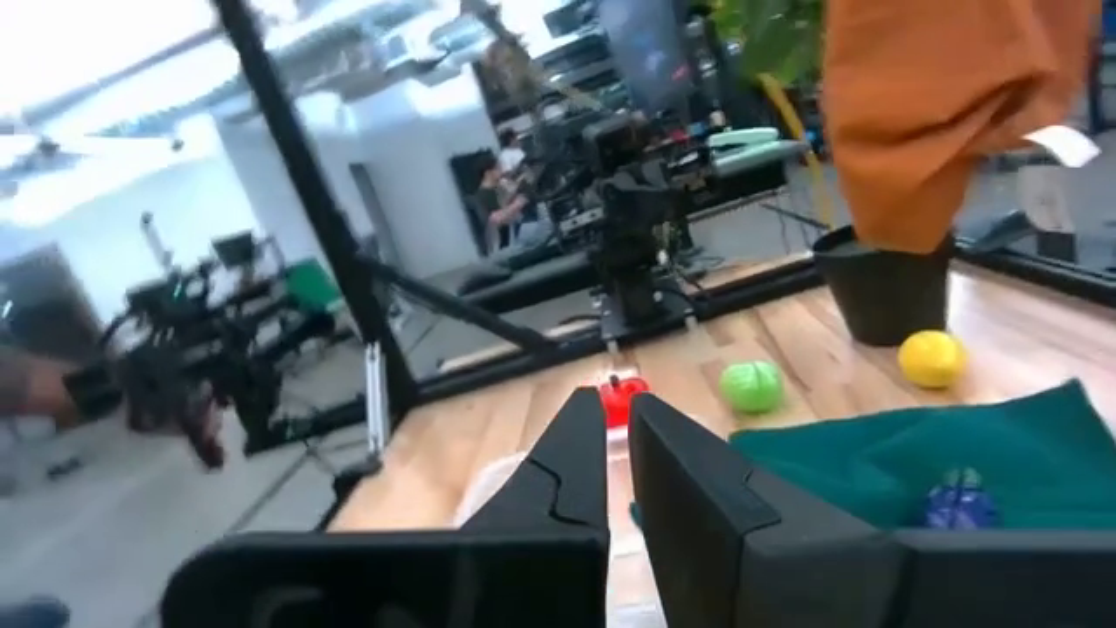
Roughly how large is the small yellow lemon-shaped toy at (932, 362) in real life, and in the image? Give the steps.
True size ≈ 4.4 cm
Edges: (932, 330), (932, 388)
Size in the image = 388 - 330 = 58 px
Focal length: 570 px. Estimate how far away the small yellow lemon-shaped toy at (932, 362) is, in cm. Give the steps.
Depth = focal length × true size / size in the image = 570 × 4.4 / 58 = 43.2 cm
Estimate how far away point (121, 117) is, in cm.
365.1
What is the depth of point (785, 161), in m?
1.006
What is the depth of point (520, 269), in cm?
118.2
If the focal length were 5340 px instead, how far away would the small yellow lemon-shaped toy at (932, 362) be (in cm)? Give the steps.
Depth = focal length × true size / size in the image = 5340 × 4.4 / 58 = 405.1 cm
